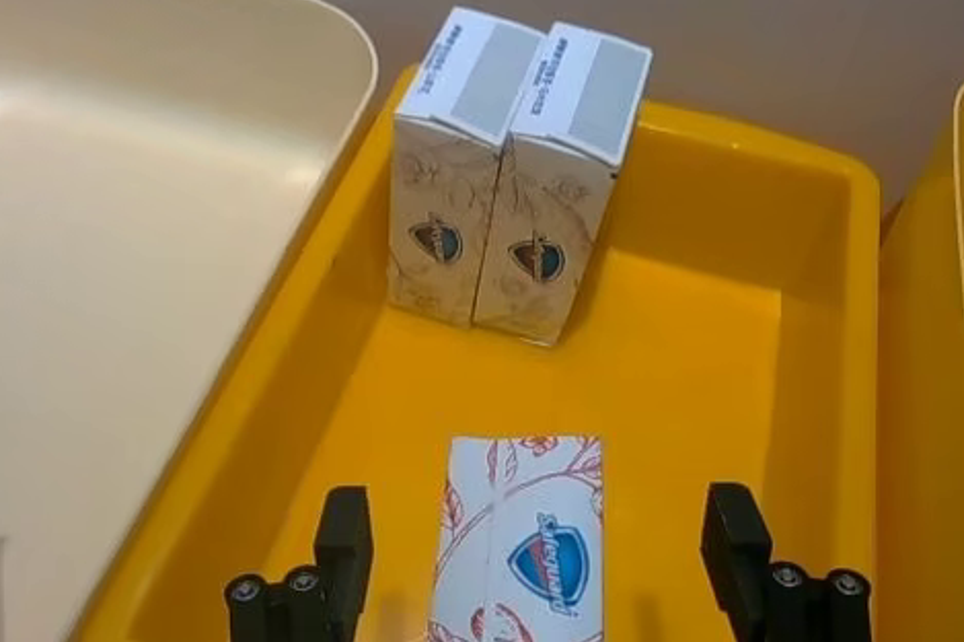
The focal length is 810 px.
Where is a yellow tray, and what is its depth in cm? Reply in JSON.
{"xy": [716, 350], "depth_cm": 32.6}
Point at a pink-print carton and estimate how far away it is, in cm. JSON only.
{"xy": [518, 564], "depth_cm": 16.4}
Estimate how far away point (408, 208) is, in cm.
27.5
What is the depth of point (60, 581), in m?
0.26
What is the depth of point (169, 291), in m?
0.33
